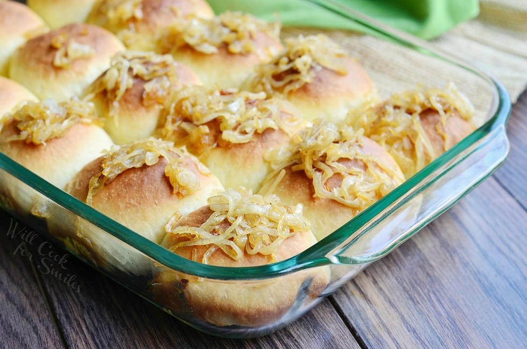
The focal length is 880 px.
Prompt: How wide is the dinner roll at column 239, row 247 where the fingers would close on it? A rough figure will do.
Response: Around 6 cm across.

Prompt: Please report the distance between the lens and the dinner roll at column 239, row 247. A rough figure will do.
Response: The dinner roll at column 239, row 247 sits about 33 cm away.

